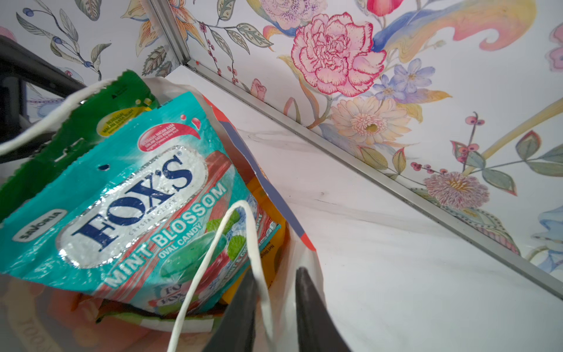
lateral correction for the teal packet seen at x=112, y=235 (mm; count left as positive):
+101
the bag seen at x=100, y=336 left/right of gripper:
left
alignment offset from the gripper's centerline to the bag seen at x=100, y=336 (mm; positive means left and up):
+143, -105
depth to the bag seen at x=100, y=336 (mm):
164
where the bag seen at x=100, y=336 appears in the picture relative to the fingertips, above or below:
below
